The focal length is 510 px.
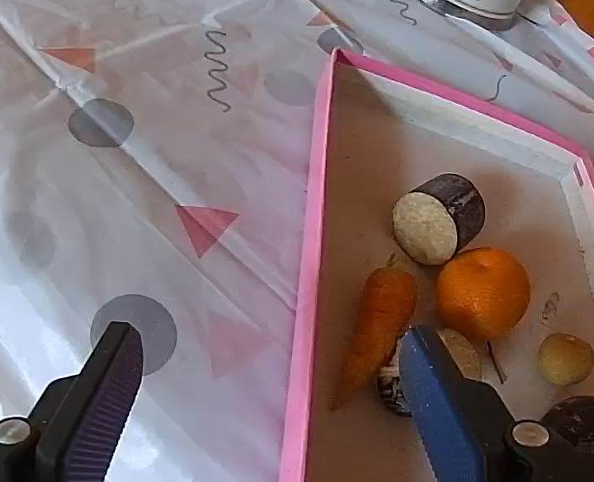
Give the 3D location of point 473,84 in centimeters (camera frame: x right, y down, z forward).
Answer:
(12.8, -11.0, 33.6)

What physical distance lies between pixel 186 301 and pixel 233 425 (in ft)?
0.160

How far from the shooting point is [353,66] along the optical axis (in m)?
0.262

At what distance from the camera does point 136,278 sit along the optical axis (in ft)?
0.599

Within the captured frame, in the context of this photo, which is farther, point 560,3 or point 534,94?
point 560,3

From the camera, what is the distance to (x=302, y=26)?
0.307 meters

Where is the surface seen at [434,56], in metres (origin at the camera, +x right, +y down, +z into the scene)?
(0.099, -0.129, 0.335)

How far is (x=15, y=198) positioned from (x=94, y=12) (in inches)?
5.48

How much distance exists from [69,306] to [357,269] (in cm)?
11.7

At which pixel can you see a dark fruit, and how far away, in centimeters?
[591, 425], 17.7 centimeters

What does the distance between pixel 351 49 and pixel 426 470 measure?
0.251m

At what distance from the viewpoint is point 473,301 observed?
193 millimetres

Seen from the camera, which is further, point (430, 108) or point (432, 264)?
point (430, 108)

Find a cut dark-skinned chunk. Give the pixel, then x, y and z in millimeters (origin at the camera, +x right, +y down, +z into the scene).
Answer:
(439,219), at (60, -8, 209)

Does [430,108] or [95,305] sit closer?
[95,305]

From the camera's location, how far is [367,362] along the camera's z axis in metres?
0.183

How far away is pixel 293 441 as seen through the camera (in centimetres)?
15.1

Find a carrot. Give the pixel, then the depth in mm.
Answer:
(381,325), 188 mm

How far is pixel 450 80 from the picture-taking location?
33.4 cm

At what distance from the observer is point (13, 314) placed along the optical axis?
0.169 meters

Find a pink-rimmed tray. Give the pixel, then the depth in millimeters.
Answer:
(315, 201), 197 millimeters

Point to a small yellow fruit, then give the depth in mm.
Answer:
(564, 359), 205 mm
